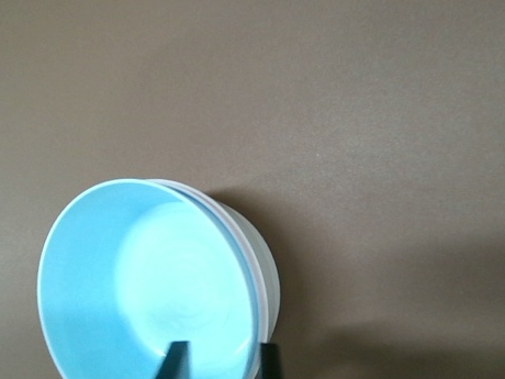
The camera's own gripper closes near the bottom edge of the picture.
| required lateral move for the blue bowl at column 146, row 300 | left |
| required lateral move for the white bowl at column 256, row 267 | right |
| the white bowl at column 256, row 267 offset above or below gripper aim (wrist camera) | up by 3.3 cm |
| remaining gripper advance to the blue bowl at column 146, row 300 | 8.1 cm |
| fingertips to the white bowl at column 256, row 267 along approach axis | 2.8 cm |
